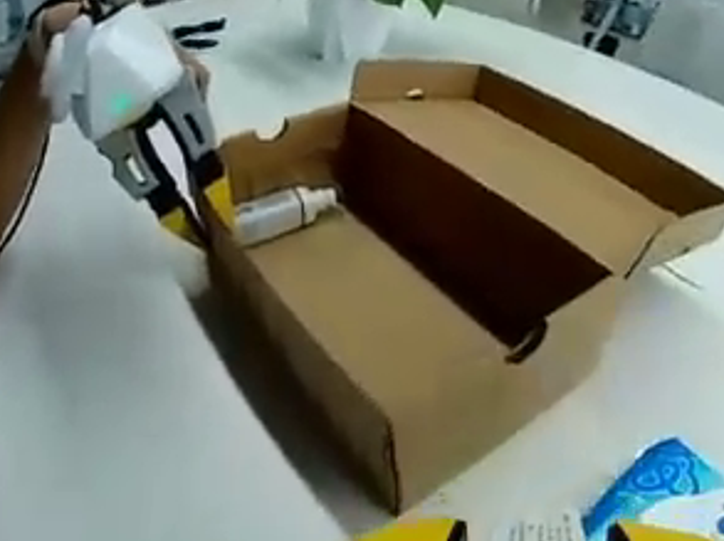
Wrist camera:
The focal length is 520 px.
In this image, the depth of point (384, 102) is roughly 47.0 centimetres.
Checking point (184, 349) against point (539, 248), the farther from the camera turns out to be point (184, 349).
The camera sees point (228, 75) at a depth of 82.6 centimetres.
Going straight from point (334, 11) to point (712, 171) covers 62.9 centimetres.
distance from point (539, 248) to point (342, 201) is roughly 23.0 centimetres
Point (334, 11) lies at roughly 78.5 centimetres from the camera.
